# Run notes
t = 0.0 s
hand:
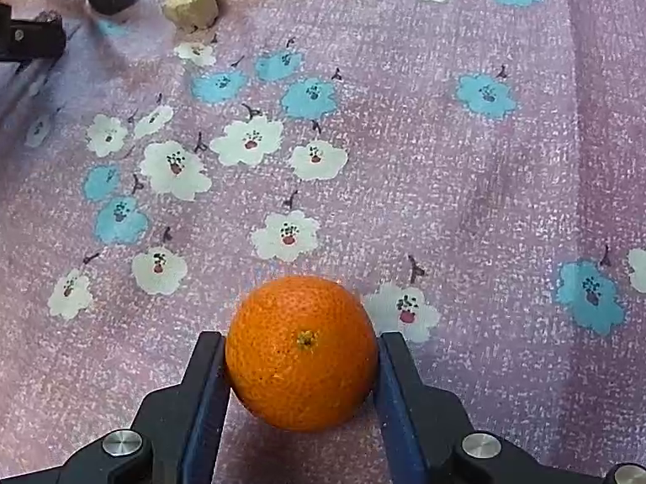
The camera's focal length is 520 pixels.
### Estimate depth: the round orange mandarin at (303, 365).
10.0 cm

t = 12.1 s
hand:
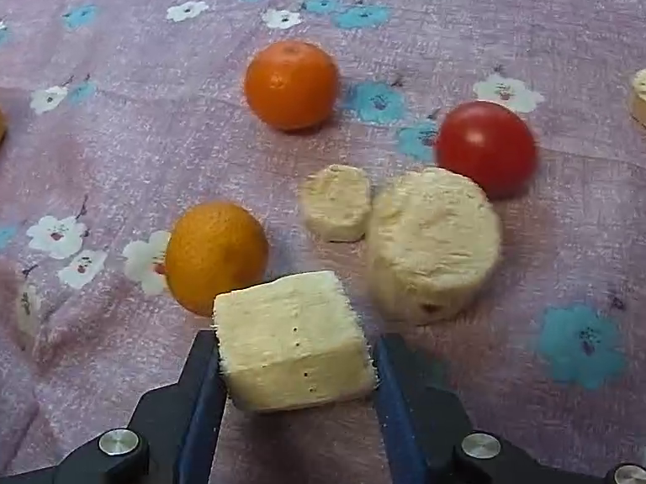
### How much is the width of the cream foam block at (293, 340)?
3.2 cm

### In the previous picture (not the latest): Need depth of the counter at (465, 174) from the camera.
15.8 cm

